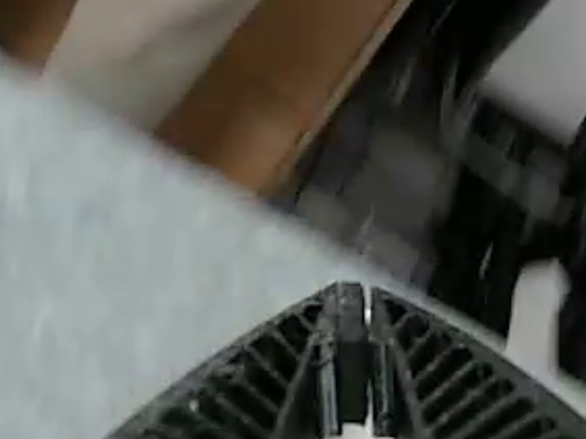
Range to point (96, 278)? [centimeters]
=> About 52.5 cm.
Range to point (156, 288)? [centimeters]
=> About 53.6 cm.
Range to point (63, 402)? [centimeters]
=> About 47.4 cm.
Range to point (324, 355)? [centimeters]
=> About 12.1 cm.
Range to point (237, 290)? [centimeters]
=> About 55.6 cm.
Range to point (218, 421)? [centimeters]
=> About 10.6 cm.
